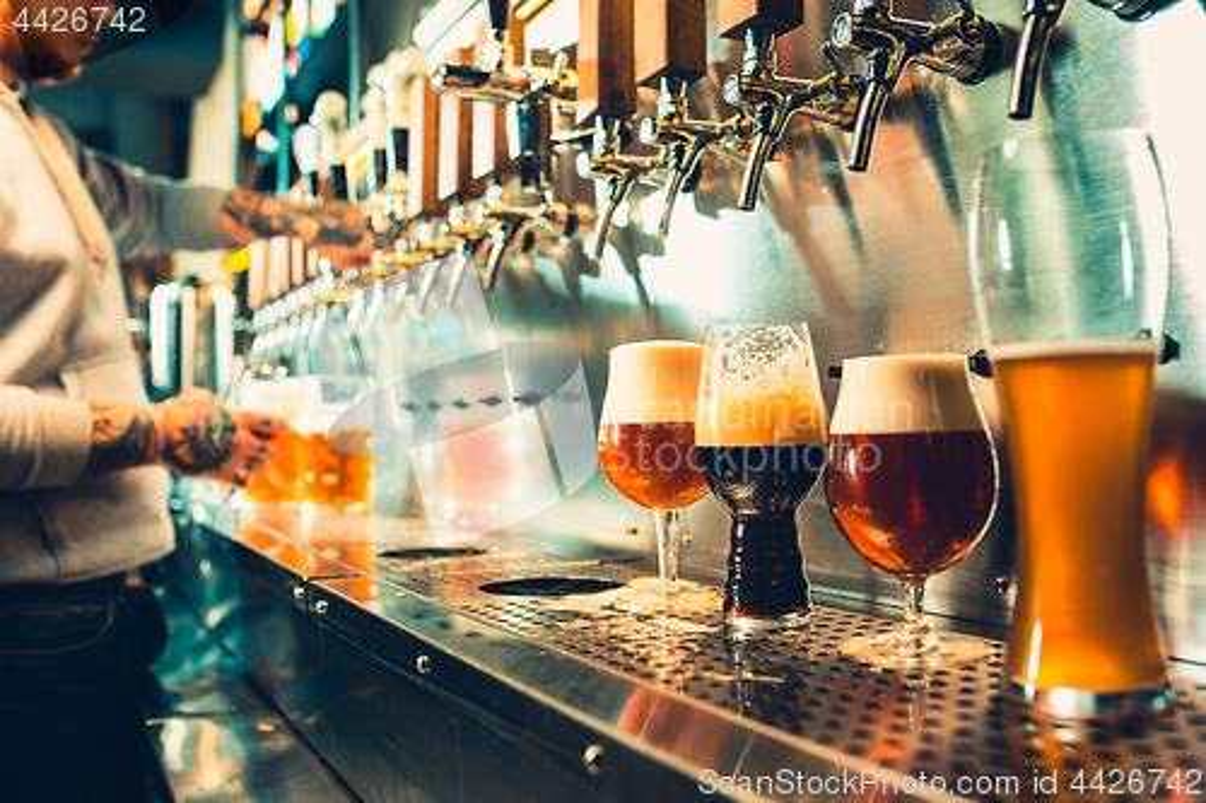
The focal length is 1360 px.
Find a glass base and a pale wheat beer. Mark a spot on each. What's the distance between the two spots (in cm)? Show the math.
Glass base: pixel (1093, 702), depth ≈ 53.0 cm
Pale wheat beer: pixel (1081, 517), depth ≈ 54.7 cm
Offset in the image plane ≈ 7.1 cm
Depth offset = 54.7 − 53.0 = 1.7 cm
Straight-line distance = √(offset in the image plane² + depth offset²) = √(7.1² + 1.7²) = 7.3 cm
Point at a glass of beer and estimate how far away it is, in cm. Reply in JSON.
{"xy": [1076, 406], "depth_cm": 54.3}
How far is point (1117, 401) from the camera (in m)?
0.541
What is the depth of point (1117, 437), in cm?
54.3
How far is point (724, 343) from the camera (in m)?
0.728
